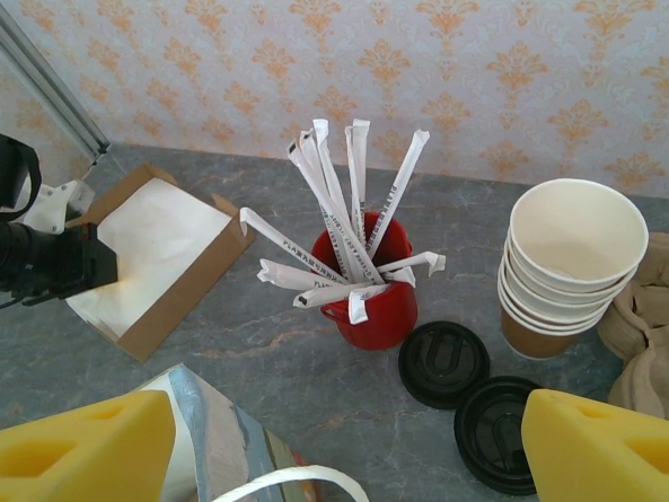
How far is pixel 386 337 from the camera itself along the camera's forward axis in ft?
1.465

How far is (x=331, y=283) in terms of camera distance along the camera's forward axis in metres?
0.375

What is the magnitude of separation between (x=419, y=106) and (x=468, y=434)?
36.5 cm

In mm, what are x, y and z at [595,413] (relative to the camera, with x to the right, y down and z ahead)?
(47, 29, 78)

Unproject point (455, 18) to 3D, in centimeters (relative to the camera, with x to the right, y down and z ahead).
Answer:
(12.0, -23.0, 42.8)

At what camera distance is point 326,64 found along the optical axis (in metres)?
0.525

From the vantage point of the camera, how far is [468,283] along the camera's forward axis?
1.617ft

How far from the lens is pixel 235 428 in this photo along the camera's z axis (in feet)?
0.794

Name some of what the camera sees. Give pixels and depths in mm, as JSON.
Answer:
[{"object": "bag handle", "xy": [301, 473], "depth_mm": 146}]

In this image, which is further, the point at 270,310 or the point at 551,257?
the point at 270,310

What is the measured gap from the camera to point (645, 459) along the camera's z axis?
0.068 m

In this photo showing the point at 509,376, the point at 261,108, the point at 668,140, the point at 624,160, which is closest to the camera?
the point at 509,376

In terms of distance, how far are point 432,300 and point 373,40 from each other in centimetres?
29.4

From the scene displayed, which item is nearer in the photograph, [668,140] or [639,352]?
[639,352]

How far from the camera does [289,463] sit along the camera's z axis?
0.337 metres

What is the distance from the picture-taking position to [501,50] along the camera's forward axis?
43.7 centimetres

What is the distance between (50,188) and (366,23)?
0.391 meters

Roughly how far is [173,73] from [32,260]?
336mm
